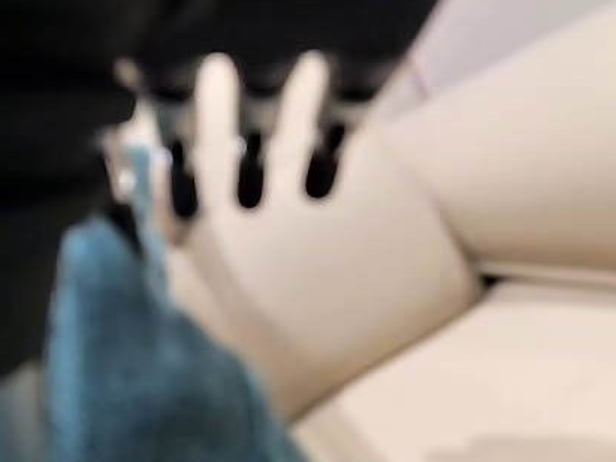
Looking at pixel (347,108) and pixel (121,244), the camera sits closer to pixel (347,108).
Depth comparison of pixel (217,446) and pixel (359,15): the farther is pixel (217,446).
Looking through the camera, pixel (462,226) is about 68.9 centimeters away.
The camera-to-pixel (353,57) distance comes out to 9.7 centimeters.
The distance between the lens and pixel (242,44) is 8.8 centimeters.
